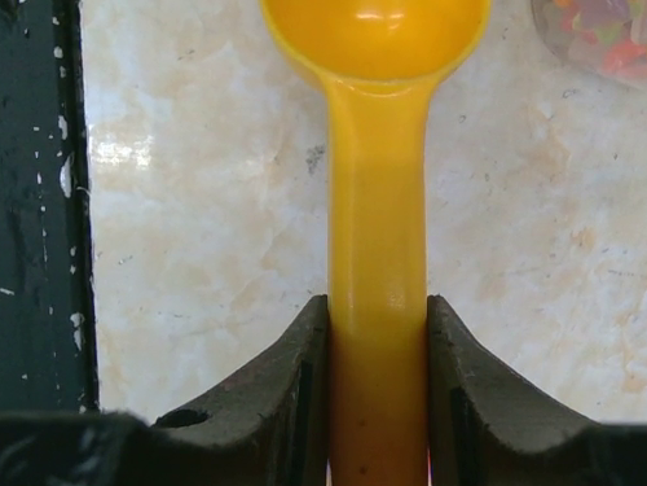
Is the gap between the camera and the spot at x=505, y=64 smaller than 40 centimetres?
yes

Which is nearest the camera out of the spot at x=22, y=39 and the spot at x=8, y=244?
the spot at x=22, y=39

whats closer to the camera the spot at x=414, y=254 or the spot at x=515, y=376
the spot at x=515, y=376

How far off is the spot at x=491, y=357 from whoever took this picture? A rough figure will do. Write numbers in words.
ten centimetres

